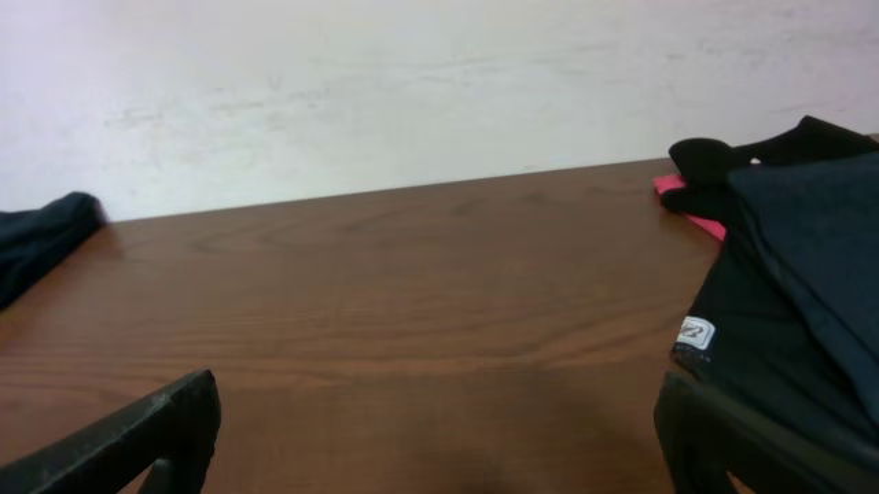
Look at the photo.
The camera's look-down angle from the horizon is 31 deg.
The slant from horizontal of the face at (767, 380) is 3 deg.
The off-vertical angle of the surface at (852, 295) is 78 deg.
